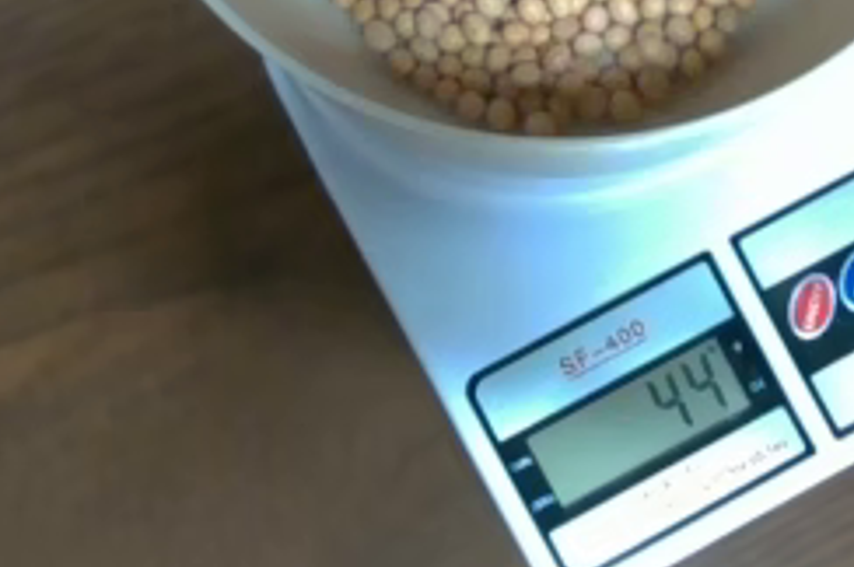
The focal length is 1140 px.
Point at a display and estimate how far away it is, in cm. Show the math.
Location: (684, 397)
Edges: (545, 471), (734, 372)
Apparent size = √((734 - 545)² + (471 - 372)²) = 213 px
Actual size ≈ 5.1 cm
Distance from the camera = focal length × actual size / apparent size = 1140 × 5.1 / 213 = 27.3 cm
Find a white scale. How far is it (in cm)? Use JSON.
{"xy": [691, 327], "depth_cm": 27.3}
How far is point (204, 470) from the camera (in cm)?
28.7
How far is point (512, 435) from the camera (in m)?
0.269
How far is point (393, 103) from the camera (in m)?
0.253
